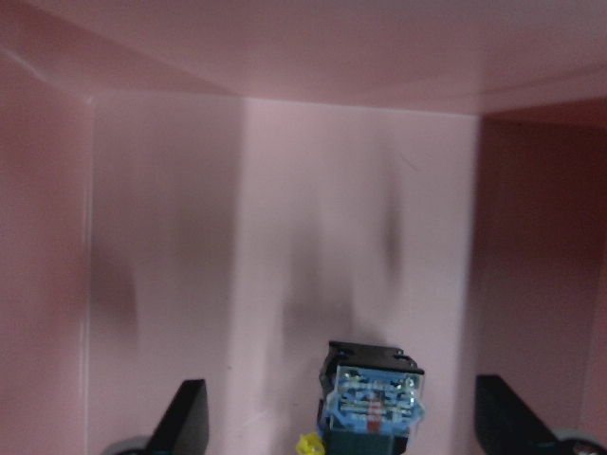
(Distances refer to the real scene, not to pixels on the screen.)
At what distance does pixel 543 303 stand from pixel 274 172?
129 mm

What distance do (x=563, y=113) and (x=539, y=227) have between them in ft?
0.157

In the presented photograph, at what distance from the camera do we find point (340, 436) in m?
0.157

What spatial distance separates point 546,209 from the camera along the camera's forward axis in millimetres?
187

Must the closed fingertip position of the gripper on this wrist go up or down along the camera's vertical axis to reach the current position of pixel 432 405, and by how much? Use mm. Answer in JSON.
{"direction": "down", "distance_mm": 19}

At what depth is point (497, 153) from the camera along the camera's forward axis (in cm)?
18.4

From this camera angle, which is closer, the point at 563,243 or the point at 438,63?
the point at 438,63

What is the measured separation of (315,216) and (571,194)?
0.361ft

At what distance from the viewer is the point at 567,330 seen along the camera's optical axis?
0.192 metres

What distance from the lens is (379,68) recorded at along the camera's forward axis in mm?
136

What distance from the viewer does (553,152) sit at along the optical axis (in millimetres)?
186

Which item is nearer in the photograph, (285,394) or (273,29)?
(273,29)

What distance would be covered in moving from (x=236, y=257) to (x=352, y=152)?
0.064m

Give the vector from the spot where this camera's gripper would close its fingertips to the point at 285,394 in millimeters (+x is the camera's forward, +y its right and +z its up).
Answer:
(26, -21, -13)

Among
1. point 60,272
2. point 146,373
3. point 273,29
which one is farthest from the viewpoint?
point 146,373

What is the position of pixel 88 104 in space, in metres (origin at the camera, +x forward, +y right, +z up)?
(0.169, -0.083, 0.048)

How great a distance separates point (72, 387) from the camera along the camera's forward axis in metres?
0.175

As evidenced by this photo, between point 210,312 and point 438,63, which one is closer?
point 438,63

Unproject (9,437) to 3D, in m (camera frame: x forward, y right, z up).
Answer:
(0.138, -0.093, -0.066)

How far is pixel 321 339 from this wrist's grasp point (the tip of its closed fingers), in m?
0.028

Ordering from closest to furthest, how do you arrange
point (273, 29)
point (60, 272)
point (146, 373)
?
1. point (273, 29)
2. point (60, 272)
3. point (146, 373)

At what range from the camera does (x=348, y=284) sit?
0.185 m

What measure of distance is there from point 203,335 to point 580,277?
0.164 m

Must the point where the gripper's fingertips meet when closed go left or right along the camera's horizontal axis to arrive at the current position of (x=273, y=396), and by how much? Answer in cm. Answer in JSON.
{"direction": "left", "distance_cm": 2.5}

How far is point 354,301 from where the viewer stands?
18.5 cm

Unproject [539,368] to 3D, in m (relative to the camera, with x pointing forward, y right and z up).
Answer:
(0.193, 0.103, -0.061)
